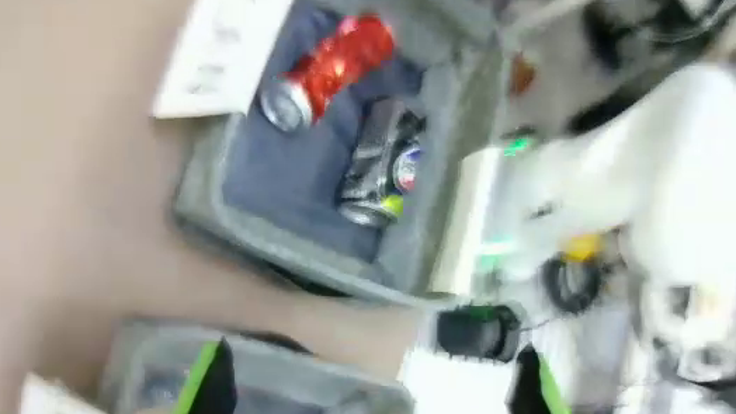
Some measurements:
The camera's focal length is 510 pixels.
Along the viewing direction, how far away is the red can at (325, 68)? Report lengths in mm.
405 millimetres
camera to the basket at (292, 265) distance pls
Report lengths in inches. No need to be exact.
13 inches
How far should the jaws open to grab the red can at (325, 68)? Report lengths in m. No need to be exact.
0.04 metres
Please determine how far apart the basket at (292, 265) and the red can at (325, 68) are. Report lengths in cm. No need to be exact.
18 centimetres
